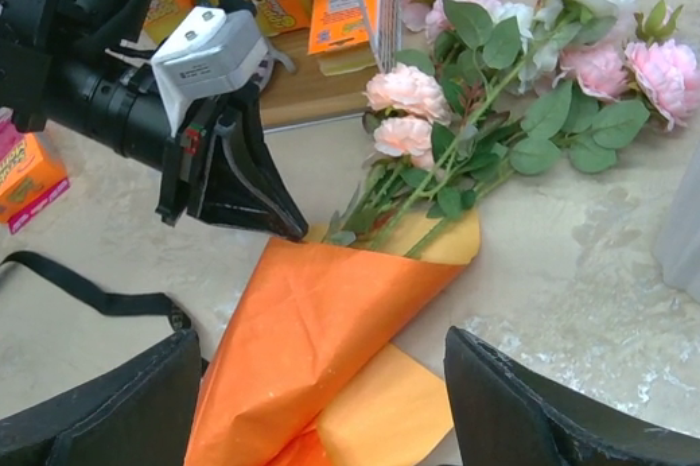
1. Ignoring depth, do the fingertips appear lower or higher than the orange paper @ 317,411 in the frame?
Higher.
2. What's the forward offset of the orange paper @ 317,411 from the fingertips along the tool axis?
Around 0.100m.
